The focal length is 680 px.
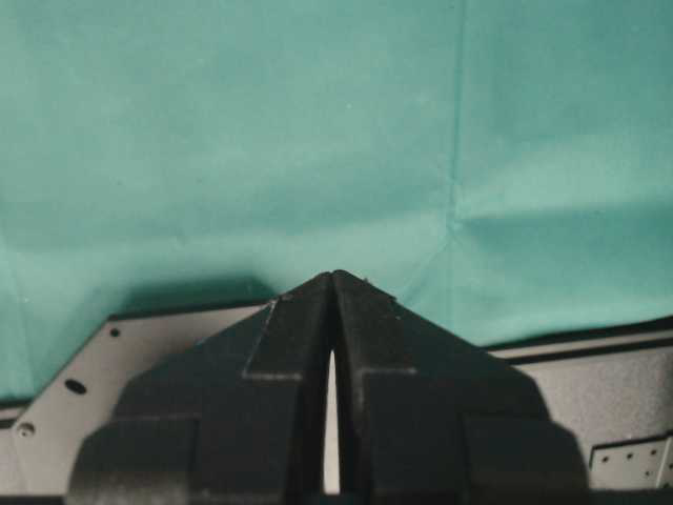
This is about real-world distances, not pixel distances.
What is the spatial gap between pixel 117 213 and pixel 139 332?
7.0 centimetres

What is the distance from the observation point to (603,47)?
0.358 metres

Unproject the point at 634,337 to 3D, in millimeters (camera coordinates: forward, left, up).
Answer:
(445, -196, -48)

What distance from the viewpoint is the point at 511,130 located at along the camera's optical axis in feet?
1.214

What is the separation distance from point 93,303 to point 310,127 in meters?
0.153

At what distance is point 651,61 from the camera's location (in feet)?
1.200

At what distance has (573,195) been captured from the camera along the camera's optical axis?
0.392m

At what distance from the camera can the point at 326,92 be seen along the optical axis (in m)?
0.345

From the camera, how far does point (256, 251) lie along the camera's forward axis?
0.377 m

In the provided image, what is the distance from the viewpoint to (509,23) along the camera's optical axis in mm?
345

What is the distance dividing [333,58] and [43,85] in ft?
0.457

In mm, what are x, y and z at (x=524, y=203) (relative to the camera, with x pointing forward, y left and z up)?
(390, -109, 34)

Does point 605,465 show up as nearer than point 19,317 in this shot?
No

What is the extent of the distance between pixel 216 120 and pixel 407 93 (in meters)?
0.099

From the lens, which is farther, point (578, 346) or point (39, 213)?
point (578, 346)

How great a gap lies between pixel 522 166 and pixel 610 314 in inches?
4.82

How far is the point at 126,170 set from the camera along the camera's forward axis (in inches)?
13.65

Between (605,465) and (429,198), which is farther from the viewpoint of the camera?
(605,465)

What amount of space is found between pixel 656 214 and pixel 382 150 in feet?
0.574

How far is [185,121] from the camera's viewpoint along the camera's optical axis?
1.118 feet

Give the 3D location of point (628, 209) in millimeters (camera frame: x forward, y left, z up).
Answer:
(402, -174, 32)
